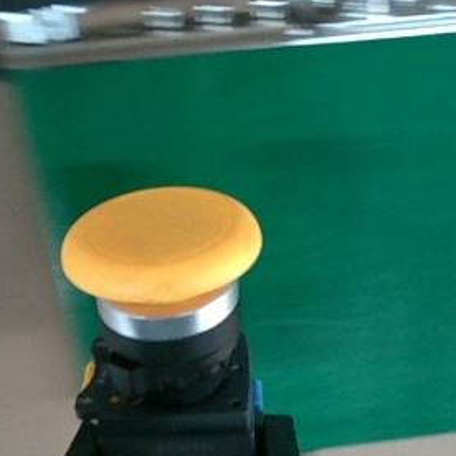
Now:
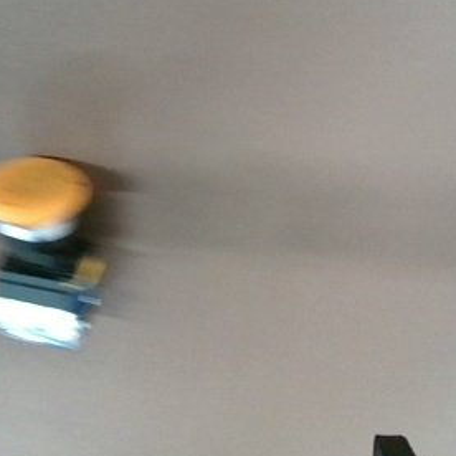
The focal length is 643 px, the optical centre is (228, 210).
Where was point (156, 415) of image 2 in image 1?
out of view
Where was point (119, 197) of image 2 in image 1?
out of view
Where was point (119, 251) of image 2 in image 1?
out of view
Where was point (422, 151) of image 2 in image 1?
out of view
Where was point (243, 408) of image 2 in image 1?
out of view
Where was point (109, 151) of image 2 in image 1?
out of view
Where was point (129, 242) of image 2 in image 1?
out of view
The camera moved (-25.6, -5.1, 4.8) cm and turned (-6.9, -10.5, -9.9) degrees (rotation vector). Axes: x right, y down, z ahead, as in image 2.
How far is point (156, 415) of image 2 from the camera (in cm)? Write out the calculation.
Same point in image 1: out of view, so can't triangulate
Estimated depth: about 33.1 cm
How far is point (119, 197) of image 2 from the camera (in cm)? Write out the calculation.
Same point in image 1: out of view, so can't triangulate
Estimated depth: about 26.2 cm
